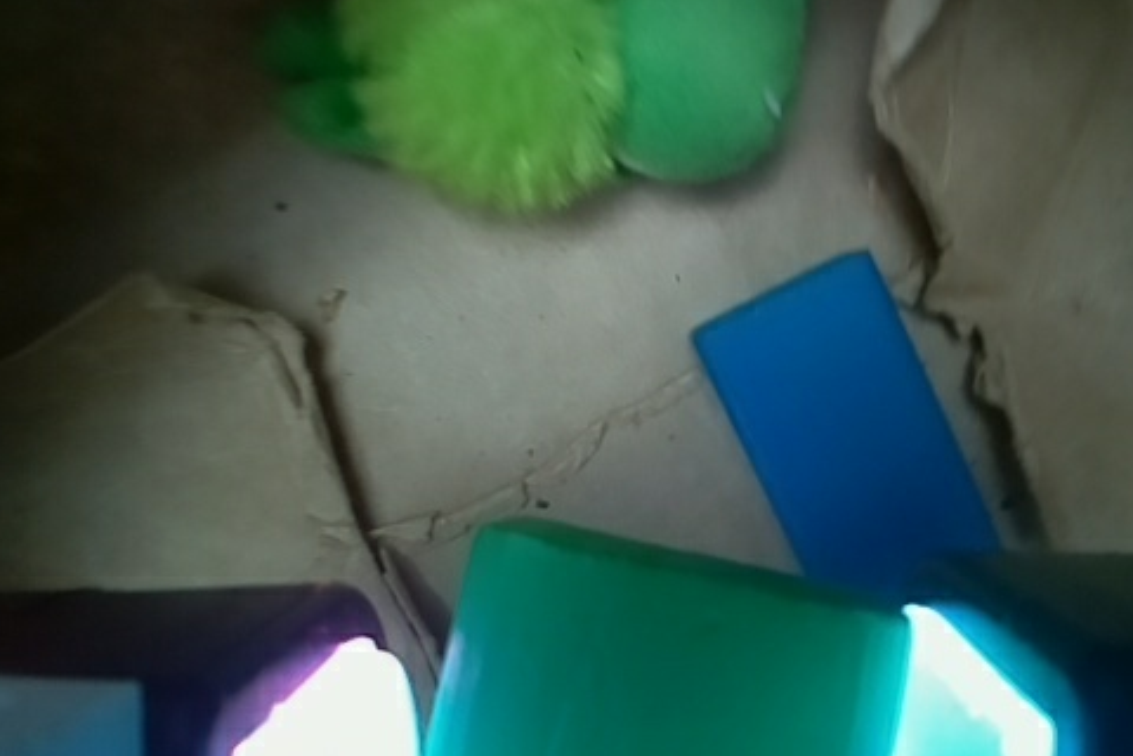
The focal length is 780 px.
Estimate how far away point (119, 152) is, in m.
0.118
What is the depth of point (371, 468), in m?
0.126
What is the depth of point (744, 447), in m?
0.125
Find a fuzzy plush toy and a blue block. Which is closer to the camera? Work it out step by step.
Fuzzy plush toy: at (513, 48), depth ≈ 9.4 cm
Blue block: at (817, 374), depth ≈ 11.8 cm
Compare the depths: 9.4 < 11.8
Closer: fuzzy plush toy
